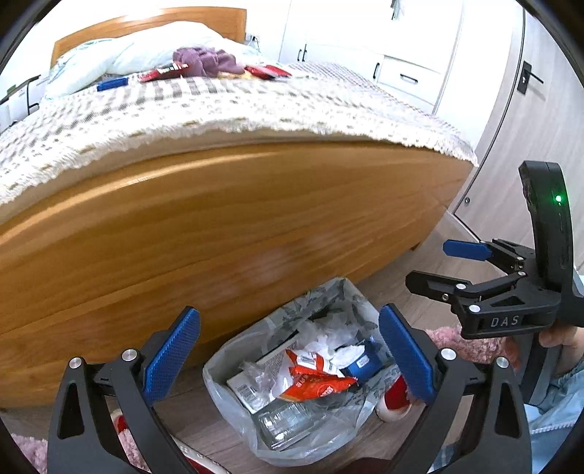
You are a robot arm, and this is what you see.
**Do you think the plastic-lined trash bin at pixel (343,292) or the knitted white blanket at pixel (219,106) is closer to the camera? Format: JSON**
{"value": "knitted white blanket"}

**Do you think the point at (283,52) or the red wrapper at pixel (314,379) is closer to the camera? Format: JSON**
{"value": "red wrapper at pixel (314,379)"}

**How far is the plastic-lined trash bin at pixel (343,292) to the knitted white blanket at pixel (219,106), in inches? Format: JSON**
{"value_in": 12.7}

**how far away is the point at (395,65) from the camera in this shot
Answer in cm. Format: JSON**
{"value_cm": 89.4}

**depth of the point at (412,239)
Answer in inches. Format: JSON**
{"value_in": 21.8}

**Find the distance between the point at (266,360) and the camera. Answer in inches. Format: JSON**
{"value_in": 13.1}

